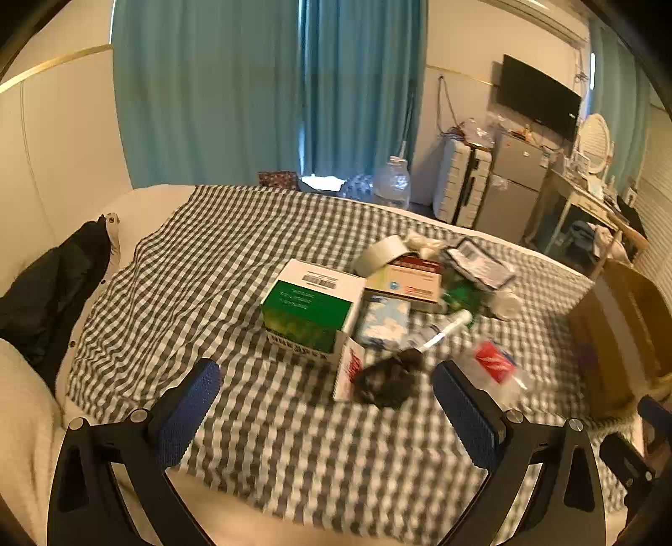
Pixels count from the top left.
Prompt: What is the Euclidean distance between the spot at <153, 318> and the spot at <382, 434>?
a) 35.7 centimeters
b) 71.2 centimeters
c) 141.9 centimeters
Response: a

Prompt: Distance of the spot at <153, 318> from the lens?
a) 79.3 centimeters
b) 33.2 centimeters
c) 122.6 centimeters
d) 51.3 centimeters
Response: b

Prompt: What's the depth of the spot at <348, 146> in this frame?
a) 287.0 centimeters
b) 191.0 centimeters
c) 127.1 centimeters
d) 431.3 centimeters
Response: b

